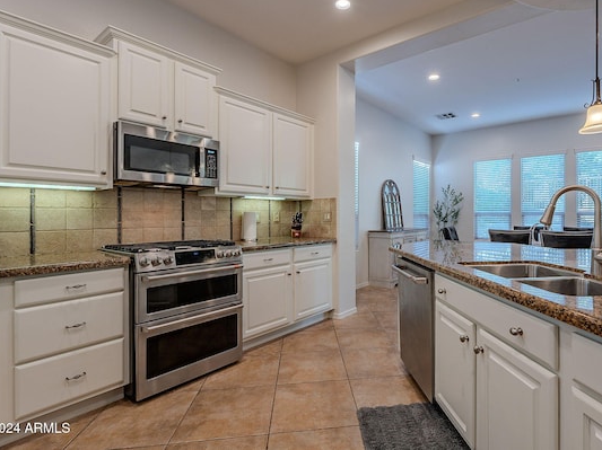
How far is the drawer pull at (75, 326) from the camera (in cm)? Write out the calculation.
Edges: (64, 328), (86, 323)
Physical size ≈ 12.5 cm
Size in pixels = √((86 - 64)² + (328 - 323)²) = 23 px
Focal length ≈ 340 px
Distance from the camera = focal length × physical size / size in pixels = 340 × 12.5 / 23 = 184.8 cm
